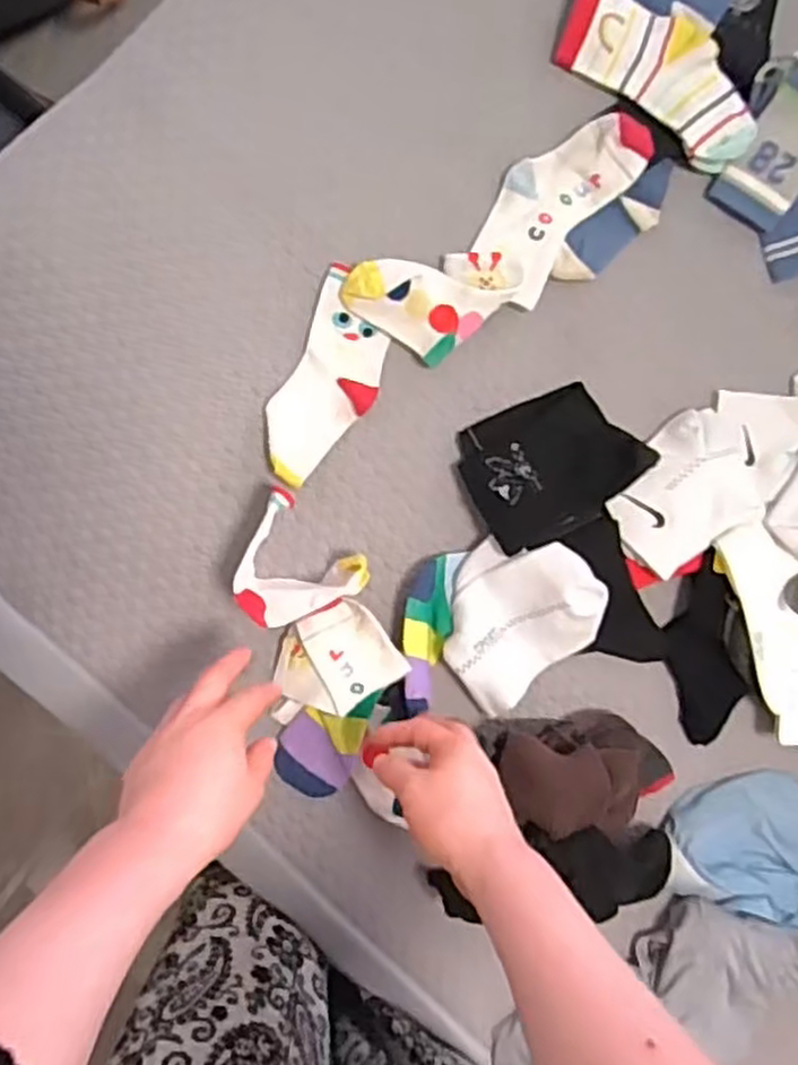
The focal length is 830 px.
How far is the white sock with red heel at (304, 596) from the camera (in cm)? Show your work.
Edge pixels: (266, 502), (365, 586)
Physical size ≈ 9.8 cm
Apparent size = √((365 − 266)² + (586 − 502)²) = 130 px
Distance = focal length × physical size / apparent size = 830 × 9.8 / 130 = 62.6 cm
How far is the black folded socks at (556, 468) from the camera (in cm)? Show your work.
Edge pixels: (482, 524), (645, 443)
Physical size ≈ 14.2 cm
Apparent size = √((645 − 482)² + (524 − 443)²) = 182 px
Distance = focal length × physical size / apparent size = 830 × 14.2 / 182 = 64.8 cm
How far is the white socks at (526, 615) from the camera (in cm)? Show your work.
Edge pixels: (450, 671), (583, 559)
Physical size ≈ 13.7 cm
Apparent size = √((583 − 450)² + (671 − 559)²) = 174 px
Distance = focal length × physical size / apparent size = 830 × 13.7 / 174 = 65.4 cm
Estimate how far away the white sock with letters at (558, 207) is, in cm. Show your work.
Edge pixels: (648, 130), (510, 302)
Physical size ≈ 16.8 cm
Apparent size = √((648 − 510)² + (302 − 130)²) = 221 px
Distance = focal length × physical size / apparent size = 830 × 16.8 / 221 = 63.1 cm
